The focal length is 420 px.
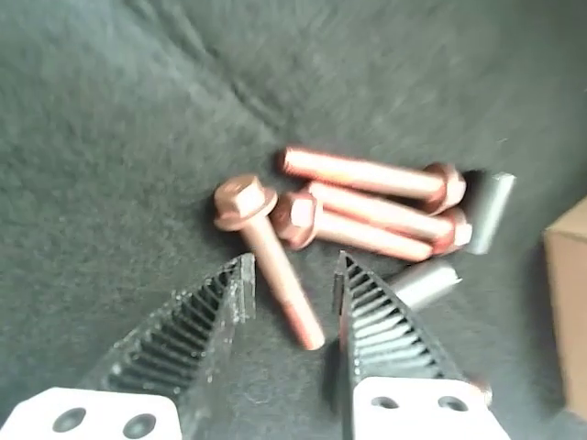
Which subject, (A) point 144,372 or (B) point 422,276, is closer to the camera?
(A) point 144,372

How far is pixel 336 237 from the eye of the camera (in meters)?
0.142

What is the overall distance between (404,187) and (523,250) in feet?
0.312

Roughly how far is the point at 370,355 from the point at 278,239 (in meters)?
0.057

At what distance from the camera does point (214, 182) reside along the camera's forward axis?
0.130 m

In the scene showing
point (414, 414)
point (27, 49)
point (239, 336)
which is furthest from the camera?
point (239, 336)

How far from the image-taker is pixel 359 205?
0.142m

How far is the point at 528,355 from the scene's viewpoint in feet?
0.726

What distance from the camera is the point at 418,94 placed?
0.155 meters

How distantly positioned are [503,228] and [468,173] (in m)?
0.042

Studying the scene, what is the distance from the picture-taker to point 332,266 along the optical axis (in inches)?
6.10

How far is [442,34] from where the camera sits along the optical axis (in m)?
0.154

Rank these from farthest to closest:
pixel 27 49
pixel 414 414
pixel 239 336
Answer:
pixel 239 336 → pixel 27 49 → pixel 414 414

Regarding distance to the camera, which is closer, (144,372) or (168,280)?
(144,372)

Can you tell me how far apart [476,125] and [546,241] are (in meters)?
0.080

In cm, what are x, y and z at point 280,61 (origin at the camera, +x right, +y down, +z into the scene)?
(-0.1, -4.6, 12.9)

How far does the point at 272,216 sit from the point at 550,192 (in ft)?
0.483

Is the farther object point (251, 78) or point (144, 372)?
point (251, 78)

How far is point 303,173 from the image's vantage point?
0.134 meters

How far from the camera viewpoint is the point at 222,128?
0.126 meters

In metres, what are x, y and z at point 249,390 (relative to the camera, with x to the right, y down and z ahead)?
(-0.013, 0.065, 0.151)

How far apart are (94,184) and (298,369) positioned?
98mm

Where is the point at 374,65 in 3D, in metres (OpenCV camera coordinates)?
(0.031, -0.050, 0.144)
